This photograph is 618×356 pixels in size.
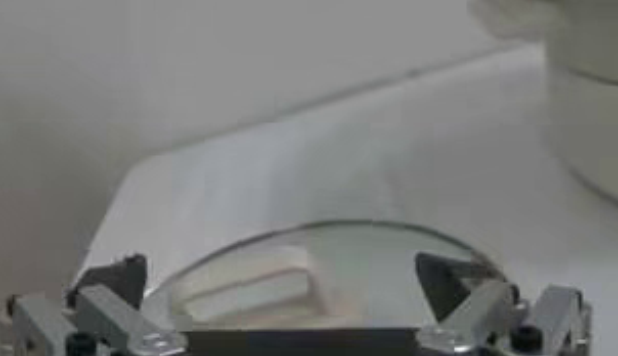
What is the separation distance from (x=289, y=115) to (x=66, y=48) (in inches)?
10.42

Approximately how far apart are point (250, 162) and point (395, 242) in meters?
0.241

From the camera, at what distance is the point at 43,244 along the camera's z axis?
838 millimetres

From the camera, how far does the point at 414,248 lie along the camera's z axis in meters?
0.454

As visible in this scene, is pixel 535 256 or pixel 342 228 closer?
pixel 535 256

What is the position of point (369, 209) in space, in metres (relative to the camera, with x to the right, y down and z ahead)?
(0.044, 0.023, 0.519)

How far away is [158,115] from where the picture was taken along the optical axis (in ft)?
2.520

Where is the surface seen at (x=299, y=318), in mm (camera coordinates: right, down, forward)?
(-6, 73, 367)

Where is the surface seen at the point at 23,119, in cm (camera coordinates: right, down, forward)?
(-33.9, -6.8, 76.9)

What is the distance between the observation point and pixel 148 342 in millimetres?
164

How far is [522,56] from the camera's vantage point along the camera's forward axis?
0.705 m

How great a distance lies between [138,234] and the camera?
59.6cm

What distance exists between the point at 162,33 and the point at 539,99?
393 millimetres

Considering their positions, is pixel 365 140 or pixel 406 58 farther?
pixel 406 58

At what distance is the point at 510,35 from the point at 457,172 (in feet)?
0.476

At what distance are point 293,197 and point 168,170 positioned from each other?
0.647 ft

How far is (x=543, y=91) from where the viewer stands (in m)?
0.615

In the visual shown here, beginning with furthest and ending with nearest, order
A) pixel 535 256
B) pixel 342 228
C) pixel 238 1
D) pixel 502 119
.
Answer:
pixel 238 1
pixel 502 119
pixel 342 228
pixel 535 256

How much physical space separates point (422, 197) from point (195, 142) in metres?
0.350

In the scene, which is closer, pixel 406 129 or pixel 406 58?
pixel 406 129

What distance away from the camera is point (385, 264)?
1.468 feet

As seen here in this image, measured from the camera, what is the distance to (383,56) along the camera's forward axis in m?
0.742

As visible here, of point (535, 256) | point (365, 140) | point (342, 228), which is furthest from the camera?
point (365, 140)
